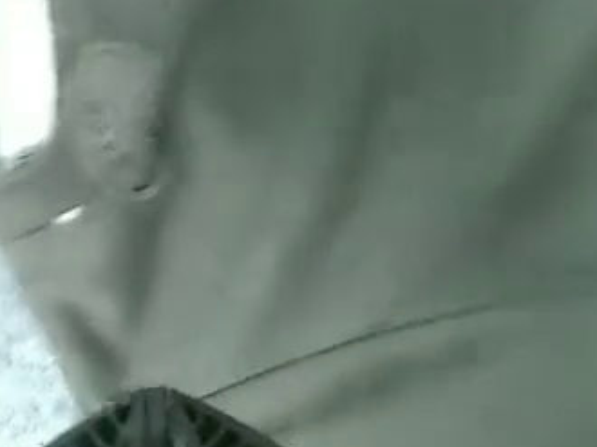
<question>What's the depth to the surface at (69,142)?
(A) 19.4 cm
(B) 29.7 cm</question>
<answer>A</answer>
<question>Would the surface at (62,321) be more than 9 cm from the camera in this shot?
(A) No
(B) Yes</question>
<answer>B</answer>
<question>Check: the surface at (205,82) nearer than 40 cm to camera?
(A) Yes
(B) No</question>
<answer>A</answer>
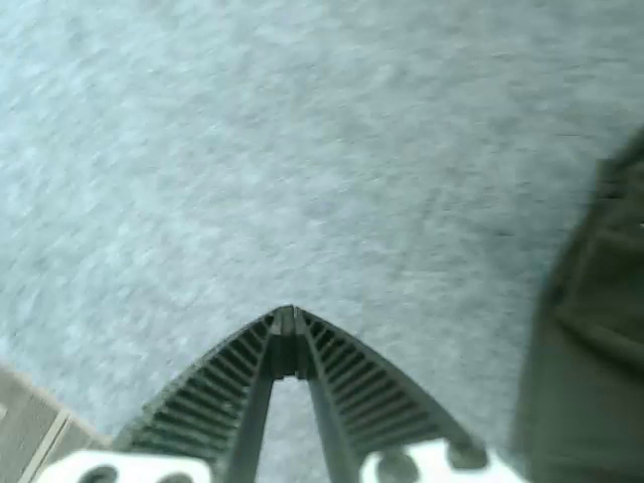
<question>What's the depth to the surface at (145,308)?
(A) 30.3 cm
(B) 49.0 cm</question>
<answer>A</answer>
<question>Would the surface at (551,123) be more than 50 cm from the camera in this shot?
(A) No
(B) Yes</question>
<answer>A</answer>
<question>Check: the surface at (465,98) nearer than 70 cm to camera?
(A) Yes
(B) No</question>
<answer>A</answer>
